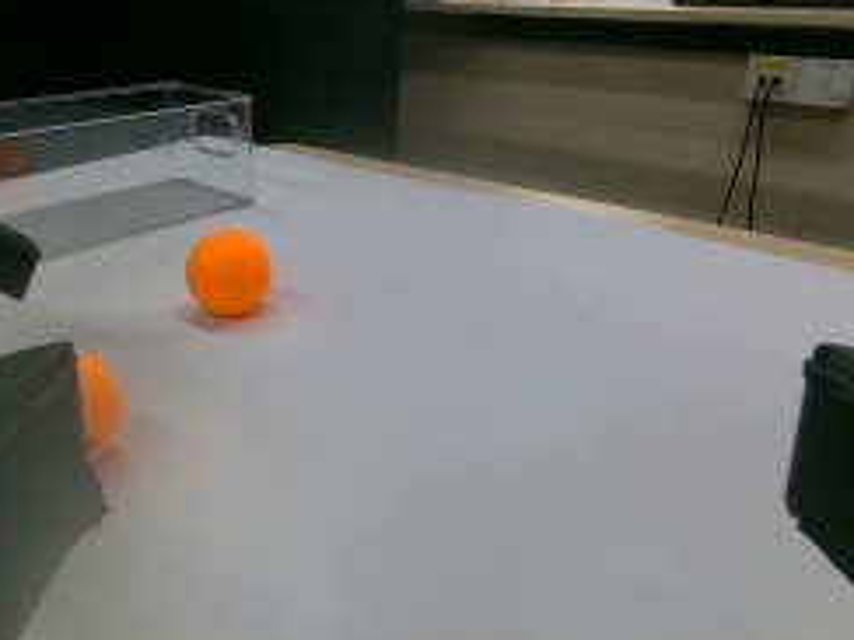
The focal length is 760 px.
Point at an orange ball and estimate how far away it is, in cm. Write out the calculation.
Pixel: (229, 274)
Opposite edges: (187, 274), (271, 274)
Apparent size = 271 - 187 = 84 px
Physical size ≈ 3.8 cm
Distance = focal length · physical size / apparent size = 760 · 3.8 / 84 = 34.4 cm
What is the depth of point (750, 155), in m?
1.427
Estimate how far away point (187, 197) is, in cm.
48.5
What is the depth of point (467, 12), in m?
1.679
